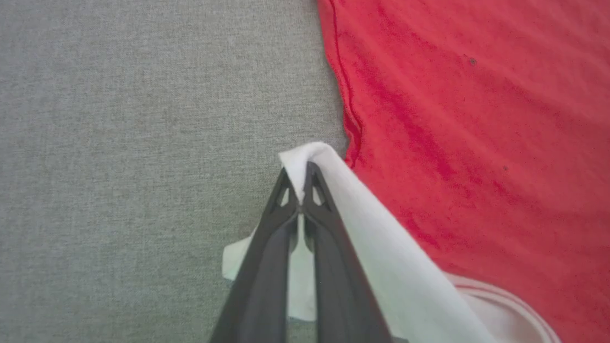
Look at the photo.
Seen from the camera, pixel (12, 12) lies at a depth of 14.9 cm.
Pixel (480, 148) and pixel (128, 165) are 18.8 cm apart.
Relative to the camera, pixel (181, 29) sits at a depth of 15.1 cm.
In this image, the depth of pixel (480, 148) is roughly 14.9 cm.
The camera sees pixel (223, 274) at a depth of 12.8 cm.
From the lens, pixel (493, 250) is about 14.2 cm away.
